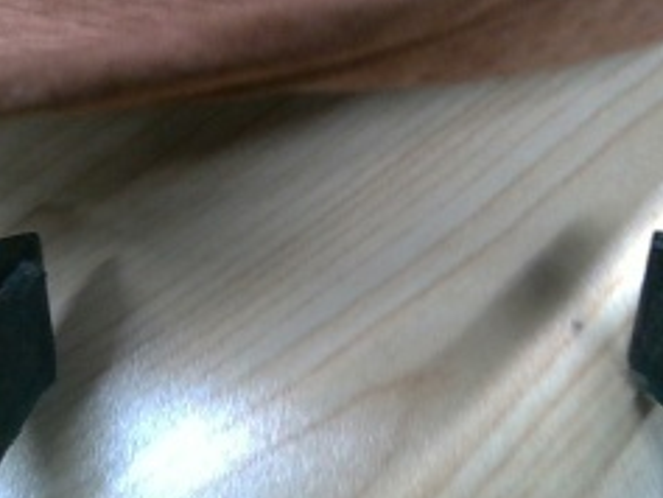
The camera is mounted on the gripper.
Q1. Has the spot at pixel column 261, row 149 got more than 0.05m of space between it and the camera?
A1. Yes.

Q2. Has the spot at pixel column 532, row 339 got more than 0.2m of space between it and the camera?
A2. No.

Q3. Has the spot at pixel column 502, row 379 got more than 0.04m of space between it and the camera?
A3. Yes.

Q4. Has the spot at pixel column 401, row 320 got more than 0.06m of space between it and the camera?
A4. Yes.

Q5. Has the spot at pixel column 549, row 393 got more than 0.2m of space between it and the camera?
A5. No.

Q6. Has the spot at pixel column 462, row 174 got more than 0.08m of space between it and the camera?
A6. Yes.

